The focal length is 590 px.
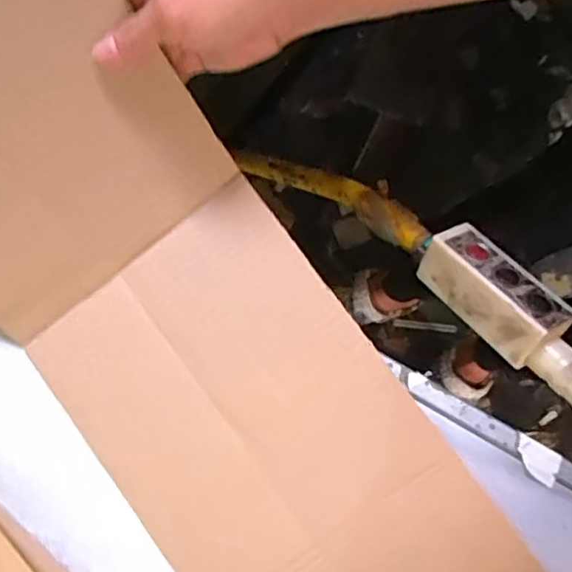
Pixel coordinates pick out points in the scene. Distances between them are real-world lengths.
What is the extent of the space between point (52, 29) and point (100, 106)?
0.174ft

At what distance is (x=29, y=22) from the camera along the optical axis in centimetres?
37.6

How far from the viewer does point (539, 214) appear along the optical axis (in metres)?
0.682

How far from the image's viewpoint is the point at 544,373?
1.537 ft

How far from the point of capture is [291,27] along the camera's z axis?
390mm

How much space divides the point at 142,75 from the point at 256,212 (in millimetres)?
126

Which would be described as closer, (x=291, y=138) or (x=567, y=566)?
(x=567, y=566)

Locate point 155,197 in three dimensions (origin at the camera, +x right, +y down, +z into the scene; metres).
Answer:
(-0.102, -0.064, 0.453)

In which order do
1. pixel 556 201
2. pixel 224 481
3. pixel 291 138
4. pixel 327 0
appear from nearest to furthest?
pixel 327 0 → pixel 224 481 → pixel 556 201 → pixel 291 138

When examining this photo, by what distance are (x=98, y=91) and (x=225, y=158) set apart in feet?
0.338

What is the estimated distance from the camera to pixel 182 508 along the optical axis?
0.434 metres

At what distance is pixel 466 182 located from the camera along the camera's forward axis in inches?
50.78

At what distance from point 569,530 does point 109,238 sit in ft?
1.409

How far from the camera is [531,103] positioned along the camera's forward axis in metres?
1.383

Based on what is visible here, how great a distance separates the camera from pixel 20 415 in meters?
0.447

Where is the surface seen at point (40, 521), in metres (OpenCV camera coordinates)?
(-0.194, 0.187, 0.422)

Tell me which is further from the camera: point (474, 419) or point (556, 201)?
point (556, 201)

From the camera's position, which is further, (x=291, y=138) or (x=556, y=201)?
(x=291, y=138)

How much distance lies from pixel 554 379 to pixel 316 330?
18.0 cm

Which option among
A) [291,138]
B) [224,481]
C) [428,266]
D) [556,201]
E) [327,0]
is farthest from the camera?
[291,138]

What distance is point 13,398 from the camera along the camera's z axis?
45.0 cm

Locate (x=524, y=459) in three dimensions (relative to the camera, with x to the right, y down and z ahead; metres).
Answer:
(0.190, 0.144, 0.486)

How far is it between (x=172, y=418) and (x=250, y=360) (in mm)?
77
